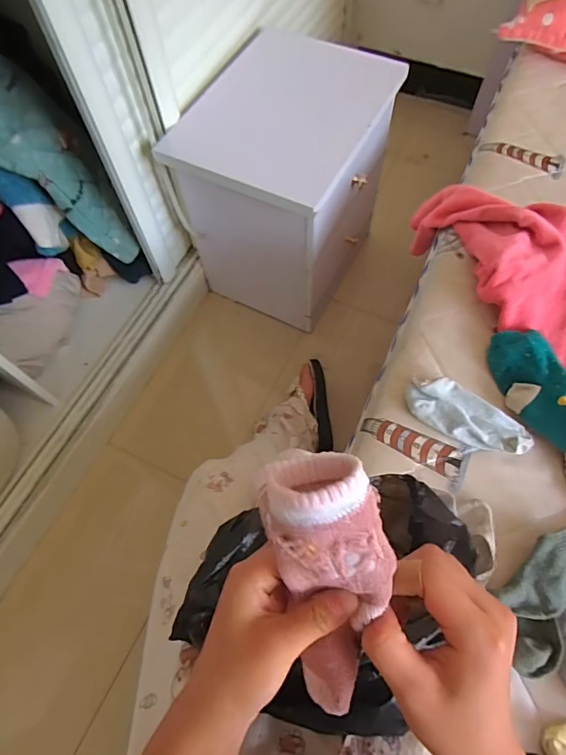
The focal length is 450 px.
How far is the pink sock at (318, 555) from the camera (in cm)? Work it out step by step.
Endpoints: (279, 458), (348, 712)
Physical size ≈ 14.7 cm
Apparent size = √((348 - 279)² + (712 - 458)²) = 263 px
Distance = focal length × physical size / apparent size = 450 × 14.7 / 263 = 25.2 cm
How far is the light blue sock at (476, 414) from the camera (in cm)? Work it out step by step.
Endpoints: (409, 384), (524, 453)
Physical size ≈ 17.9 cm
Apparent size = √((524 - 409)² + (453 - 384)²) = 134 px
Distance = focal length × physical size / apparent size = 450 × 17.9 / 134 = 60.1 cm
